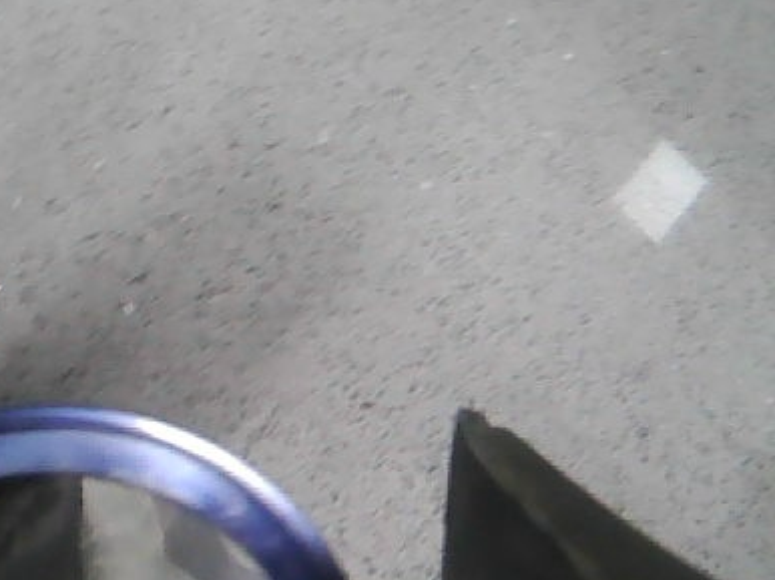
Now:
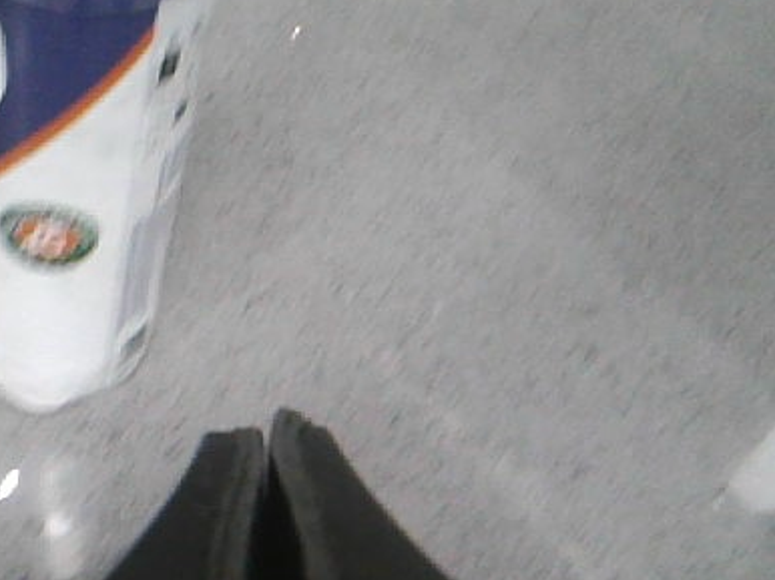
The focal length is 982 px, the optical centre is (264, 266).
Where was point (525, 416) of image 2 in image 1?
hidden
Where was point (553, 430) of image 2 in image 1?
hidden
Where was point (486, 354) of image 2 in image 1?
hidden
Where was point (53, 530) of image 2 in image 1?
out of view
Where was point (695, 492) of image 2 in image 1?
out of view
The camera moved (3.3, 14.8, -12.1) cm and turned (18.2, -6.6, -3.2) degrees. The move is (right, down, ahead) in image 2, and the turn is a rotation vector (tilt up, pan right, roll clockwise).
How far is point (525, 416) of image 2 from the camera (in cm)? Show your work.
Same point in image 1: hidden, so can't triangulate
Depth: about 40.6 cm
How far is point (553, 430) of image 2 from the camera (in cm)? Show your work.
Same point in image 1: hidden, so can't triangulate
Depth: about 40.4 cm
